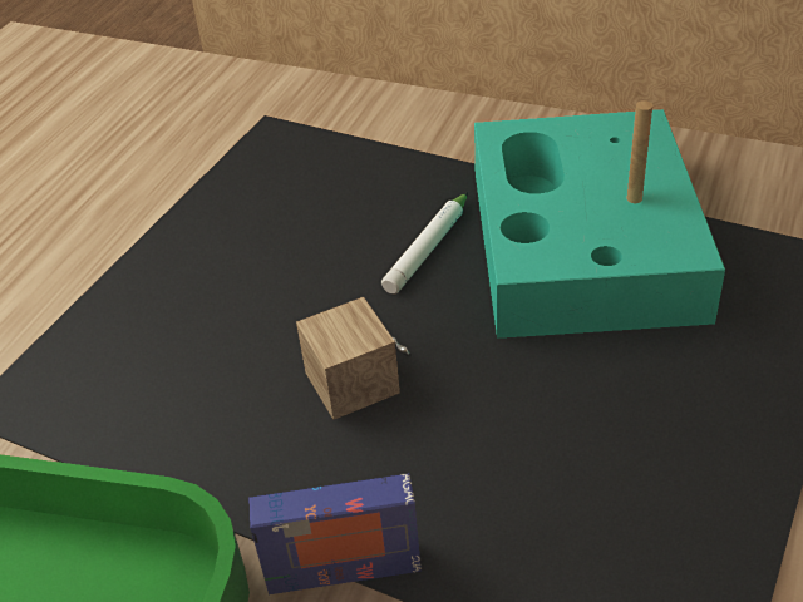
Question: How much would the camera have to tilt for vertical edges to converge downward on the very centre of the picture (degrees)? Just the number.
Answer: 47

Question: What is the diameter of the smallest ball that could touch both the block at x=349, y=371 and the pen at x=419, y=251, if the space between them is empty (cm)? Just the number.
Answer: 4

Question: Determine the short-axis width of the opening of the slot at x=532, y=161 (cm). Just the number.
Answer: 3

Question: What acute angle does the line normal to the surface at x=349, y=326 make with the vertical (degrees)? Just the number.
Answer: 0

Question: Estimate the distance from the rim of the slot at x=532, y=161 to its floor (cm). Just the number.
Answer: 3

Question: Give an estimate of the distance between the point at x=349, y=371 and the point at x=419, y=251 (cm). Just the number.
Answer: 11

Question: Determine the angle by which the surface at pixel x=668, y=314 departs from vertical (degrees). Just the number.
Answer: 0

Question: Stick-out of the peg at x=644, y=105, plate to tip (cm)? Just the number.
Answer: 6

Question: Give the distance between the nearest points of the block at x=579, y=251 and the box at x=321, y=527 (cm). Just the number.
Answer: 12

